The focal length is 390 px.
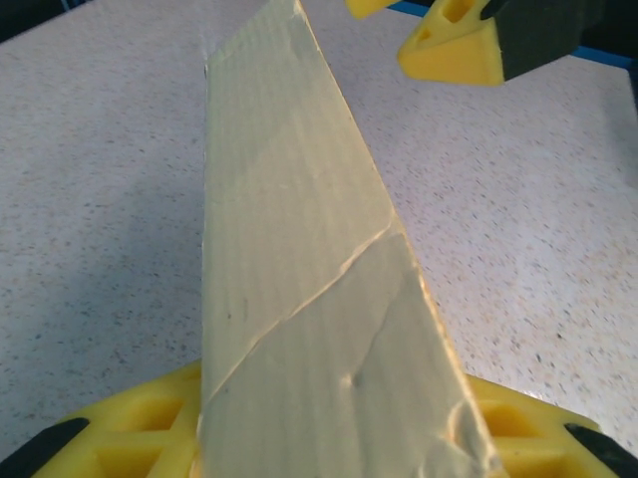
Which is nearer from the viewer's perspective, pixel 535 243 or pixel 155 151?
pixel 535 243

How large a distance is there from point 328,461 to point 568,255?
33.2 centimetres

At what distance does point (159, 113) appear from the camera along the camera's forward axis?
0.383 meters

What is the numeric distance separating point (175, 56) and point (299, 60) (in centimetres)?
41.9

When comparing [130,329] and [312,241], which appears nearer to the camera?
[312,241]

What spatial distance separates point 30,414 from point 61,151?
0.227 meters

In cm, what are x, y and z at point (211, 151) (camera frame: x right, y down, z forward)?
(-2.7, -2.2, 9.9)

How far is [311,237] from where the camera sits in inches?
2.68

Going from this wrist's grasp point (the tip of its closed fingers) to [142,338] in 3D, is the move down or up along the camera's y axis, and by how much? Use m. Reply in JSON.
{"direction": "down", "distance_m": 0.029}

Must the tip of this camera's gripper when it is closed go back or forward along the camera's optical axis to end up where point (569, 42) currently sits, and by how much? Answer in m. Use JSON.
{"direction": "forward", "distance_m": 0.053}

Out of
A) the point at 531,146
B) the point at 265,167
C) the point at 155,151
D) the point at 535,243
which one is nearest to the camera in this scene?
the point at 265,167

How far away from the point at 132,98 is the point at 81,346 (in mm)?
268

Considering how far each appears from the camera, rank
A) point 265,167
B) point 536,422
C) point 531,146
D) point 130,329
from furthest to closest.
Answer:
point 531,146
point 130,329
point 265,167
point 536,422

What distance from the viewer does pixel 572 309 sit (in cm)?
28.0

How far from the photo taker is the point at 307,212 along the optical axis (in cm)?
7.2

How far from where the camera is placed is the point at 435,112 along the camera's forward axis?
422 mm

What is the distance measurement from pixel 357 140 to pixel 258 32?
7.4 centimetres

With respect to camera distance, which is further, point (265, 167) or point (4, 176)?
point (4, 176)

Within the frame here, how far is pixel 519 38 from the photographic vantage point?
13.6 cm

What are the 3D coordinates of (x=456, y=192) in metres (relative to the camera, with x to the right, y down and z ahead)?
(0.122, -0.041, 0.346)

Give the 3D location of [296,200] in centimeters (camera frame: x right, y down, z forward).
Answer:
(-0.4, -0.7, 7.5)

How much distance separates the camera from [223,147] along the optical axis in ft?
0.317

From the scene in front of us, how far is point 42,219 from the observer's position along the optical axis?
0.293 m

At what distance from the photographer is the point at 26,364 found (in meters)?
0.228

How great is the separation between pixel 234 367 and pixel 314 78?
0.228 feet

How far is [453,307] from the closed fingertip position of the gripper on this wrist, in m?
0.205

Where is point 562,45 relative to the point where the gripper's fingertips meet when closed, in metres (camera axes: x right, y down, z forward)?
(0.092, -0.108, 0.053)
